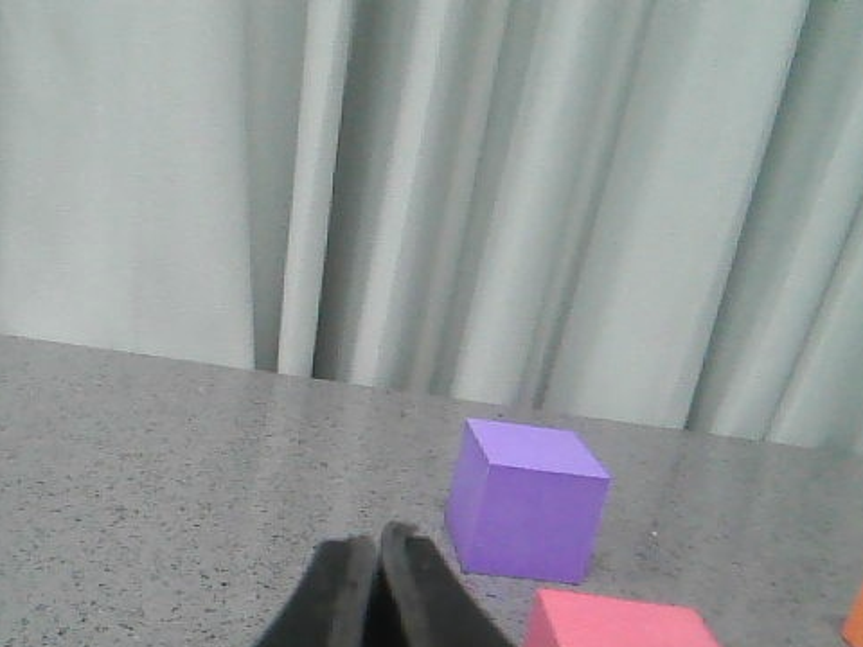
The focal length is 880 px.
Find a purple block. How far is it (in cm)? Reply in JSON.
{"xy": [529, 486], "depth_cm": 42.3}
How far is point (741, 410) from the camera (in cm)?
72.0
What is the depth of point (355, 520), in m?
0.47
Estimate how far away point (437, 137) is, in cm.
63.1
